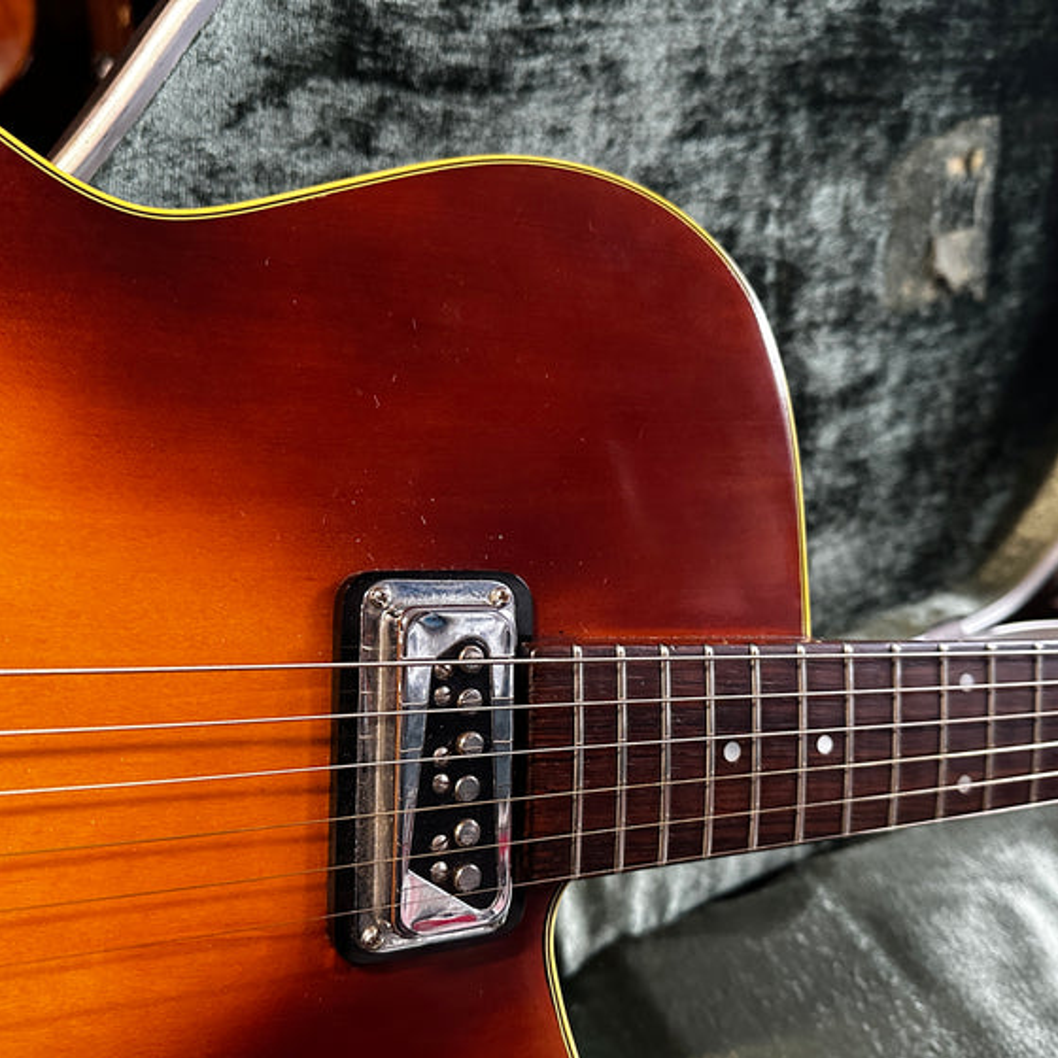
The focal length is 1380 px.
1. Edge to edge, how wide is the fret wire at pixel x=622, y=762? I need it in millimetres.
Looks like 2 mm.
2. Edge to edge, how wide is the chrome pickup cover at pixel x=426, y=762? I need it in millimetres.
Looks like 39 mm.
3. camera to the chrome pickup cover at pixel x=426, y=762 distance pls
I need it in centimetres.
Maybe 31.3 cm.
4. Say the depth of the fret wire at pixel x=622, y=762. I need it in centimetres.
33.4 cm.
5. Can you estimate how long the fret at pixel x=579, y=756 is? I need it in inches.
About 2.2 in.
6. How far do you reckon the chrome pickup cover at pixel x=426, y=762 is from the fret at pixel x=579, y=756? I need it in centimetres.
3.9 cm
